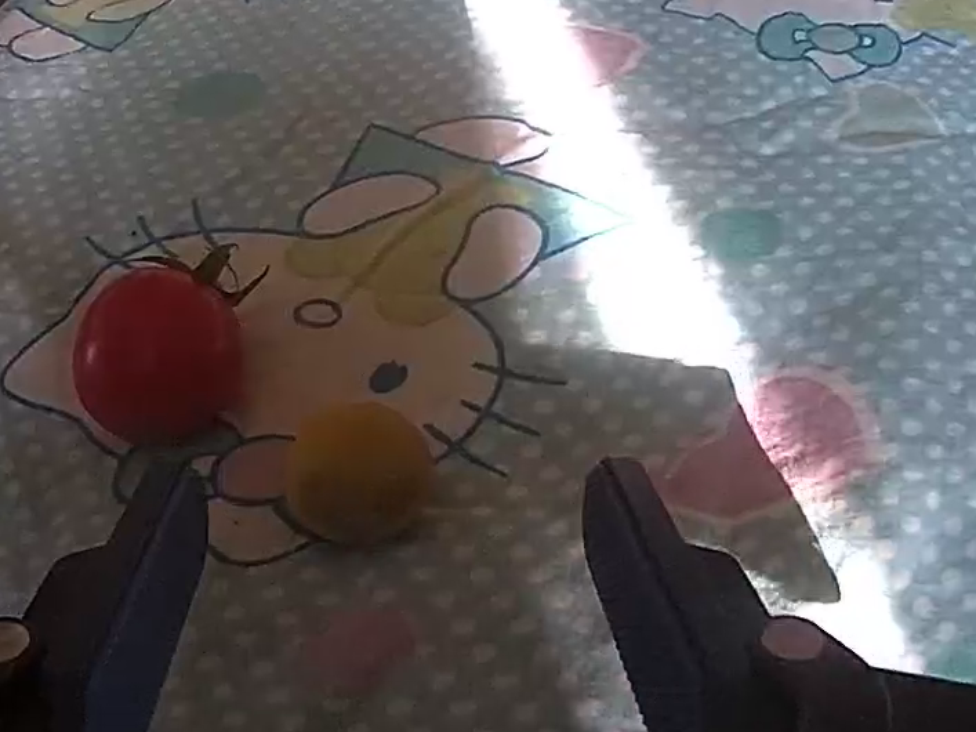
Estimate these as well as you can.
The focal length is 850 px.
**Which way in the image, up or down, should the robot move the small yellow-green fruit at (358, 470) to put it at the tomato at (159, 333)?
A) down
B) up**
B

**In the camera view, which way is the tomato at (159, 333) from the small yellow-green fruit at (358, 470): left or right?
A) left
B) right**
A

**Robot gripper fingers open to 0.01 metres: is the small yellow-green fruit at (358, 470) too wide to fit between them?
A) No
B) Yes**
B

